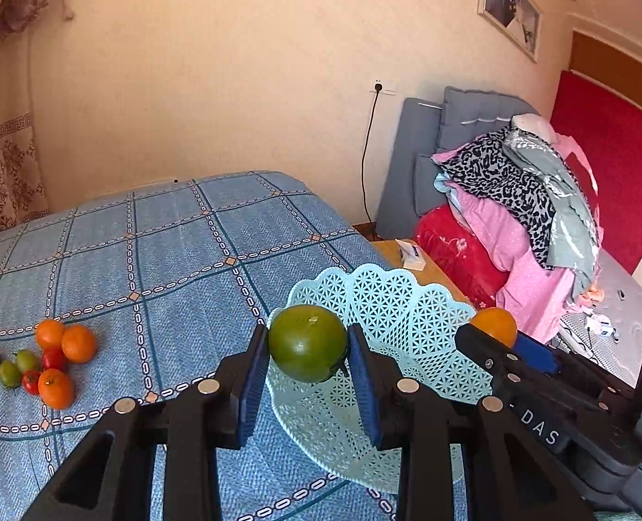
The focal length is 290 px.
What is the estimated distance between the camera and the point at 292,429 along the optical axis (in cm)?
14.5

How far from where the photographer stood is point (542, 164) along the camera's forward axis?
0.96m

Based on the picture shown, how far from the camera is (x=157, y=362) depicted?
0.23 m

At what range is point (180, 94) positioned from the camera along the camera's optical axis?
828 mm

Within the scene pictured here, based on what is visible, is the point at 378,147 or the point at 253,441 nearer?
the point at 253,441

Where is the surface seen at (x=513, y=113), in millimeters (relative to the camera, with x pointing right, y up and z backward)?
(1333, 998, -1432)

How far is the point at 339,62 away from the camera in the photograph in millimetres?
1033

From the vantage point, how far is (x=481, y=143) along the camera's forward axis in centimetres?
125.5

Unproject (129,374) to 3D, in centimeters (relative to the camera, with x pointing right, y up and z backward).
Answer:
(-17.8, -10.8, -20.7)

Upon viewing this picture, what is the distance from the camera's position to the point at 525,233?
3.053ft

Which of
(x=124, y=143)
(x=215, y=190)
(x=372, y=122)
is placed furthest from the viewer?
(x=372, y=122)

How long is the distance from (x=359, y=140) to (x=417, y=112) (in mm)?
361

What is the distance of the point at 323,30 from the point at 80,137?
105.6 cm

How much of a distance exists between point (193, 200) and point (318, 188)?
102.4 cm

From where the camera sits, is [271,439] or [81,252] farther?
[81,252]

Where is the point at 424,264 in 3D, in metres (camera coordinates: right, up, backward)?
(0.425, -0.016, -1.119)

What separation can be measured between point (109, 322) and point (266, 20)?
1123 millimetres

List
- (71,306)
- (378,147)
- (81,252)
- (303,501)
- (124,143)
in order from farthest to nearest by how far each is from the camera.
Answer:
1. (378,147)
2. (124,143)
3. (81,252)
4. (71,306)
5. (303,501)

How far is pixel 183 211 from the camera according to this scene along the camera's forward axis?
1.368 feet

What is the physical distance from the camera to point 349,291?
0.931ft

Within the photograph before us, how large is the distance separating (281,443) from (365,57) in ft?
4.62

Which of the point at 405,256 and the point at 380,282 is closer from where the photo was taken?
the point at 380,282

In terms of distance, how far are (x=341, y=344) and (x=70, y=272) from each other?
0.38 meters
